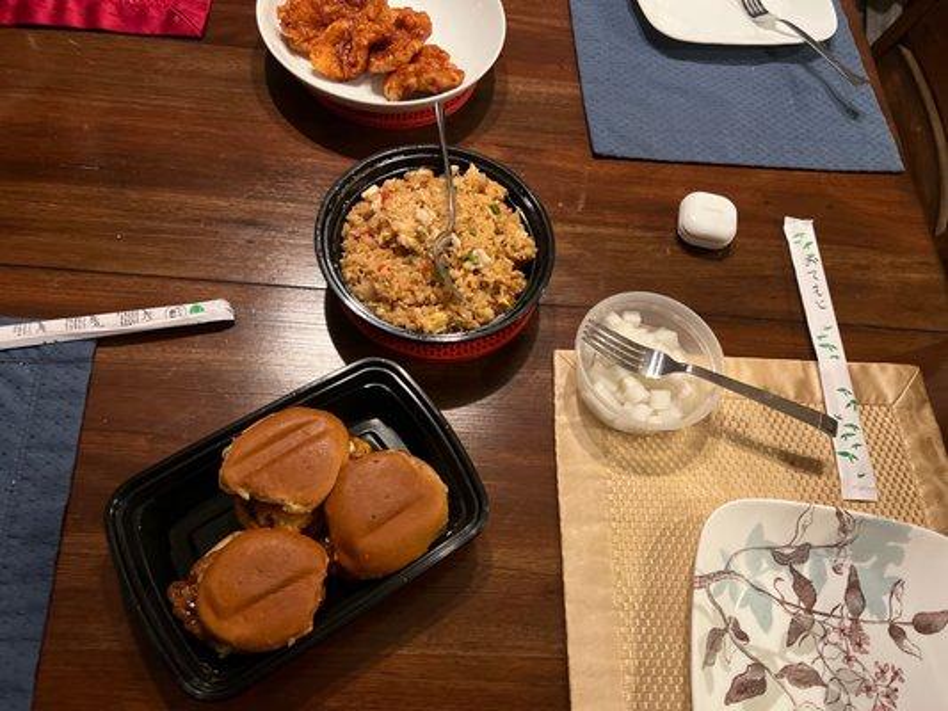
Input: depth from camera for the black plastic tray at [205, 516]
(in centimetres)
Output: The camera is 70.7cm from the black plastic tray at [205, 516].
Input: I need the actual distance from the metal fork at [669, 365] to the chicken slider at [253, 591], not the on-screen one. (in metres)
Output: Best guess: 0.320m.
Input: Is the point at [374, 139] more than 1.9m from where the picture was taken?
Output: Nope.
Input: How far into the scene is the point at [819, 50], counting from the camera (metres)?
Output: Close to 0.947m.
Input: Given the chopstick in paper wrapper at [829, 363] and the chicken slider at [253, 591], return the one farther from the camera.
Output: The chopstick in paper wrapper.
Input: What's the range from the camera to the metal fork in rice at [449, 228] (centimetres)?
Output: Estimated at 77.6cm.
